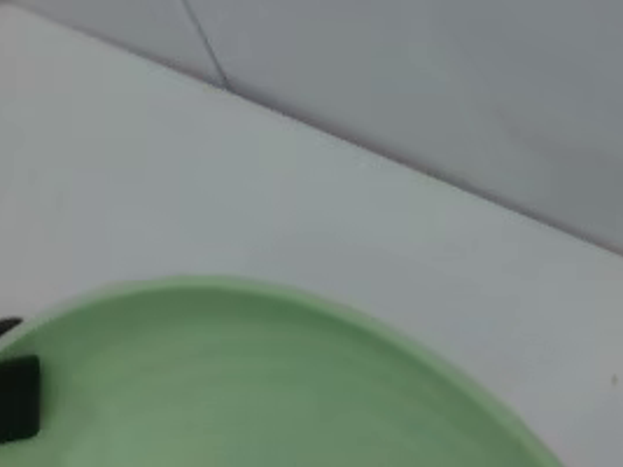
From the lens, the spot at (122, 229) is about 67.5 centimetres away.
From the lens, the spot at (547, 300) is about 55.9 centimetres away.
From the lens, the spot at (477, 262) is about 58.5 centimetres away.
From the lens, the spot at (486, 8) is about 50.8 centimetres away.
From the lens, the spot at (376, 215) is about 62.4 centimetres away.
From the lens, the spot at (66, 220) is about 69.3 centimetres away.
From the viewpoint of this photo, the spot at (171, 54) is 75.0 centimetres away.
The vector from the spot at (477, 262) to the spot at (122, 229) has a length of 18.2 centimetres.
